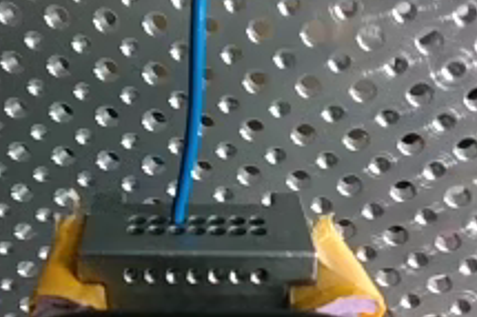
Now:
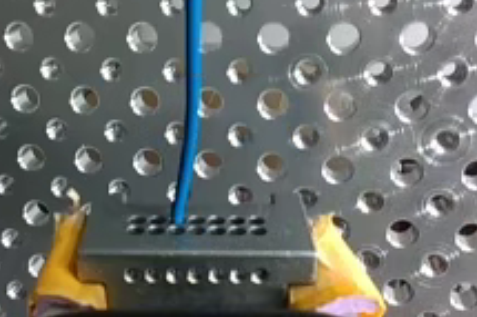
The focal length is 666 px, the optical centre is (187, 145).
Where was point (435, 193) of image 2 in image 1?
[443, 113]
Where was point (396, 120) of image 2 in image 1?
[415, 52]
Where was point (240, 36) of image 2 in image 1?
out of view
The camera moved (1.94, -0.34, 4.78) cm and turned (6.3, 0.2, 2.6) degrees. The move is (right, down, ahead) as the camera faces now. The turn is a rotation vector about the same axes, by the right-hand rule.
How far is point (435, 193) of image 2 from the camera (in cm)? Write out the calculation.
In image 1: (443, 113)
Lens distortion: small
Without the rotation = (443, 113) rotated by (-6.3, -0.2, -2.6) degrees = (440, 175)
Shift in y = 175 - 193 = -18 px
Pixels from centre = 175 - 145 = 30 px
Depth = (focal length * move down - pixels from centre * move ahead) / shift = (666 * (-0.34) - 30 * 4.78) / (-18) = (-226.44 - 143.4) / (-18) = -369.84 / (-18) = 20.5 cm
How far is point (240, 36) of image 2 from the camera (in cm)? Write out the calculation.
In image 1: out of view, so can't triangulate
Depth by eye: about 19.9 cm
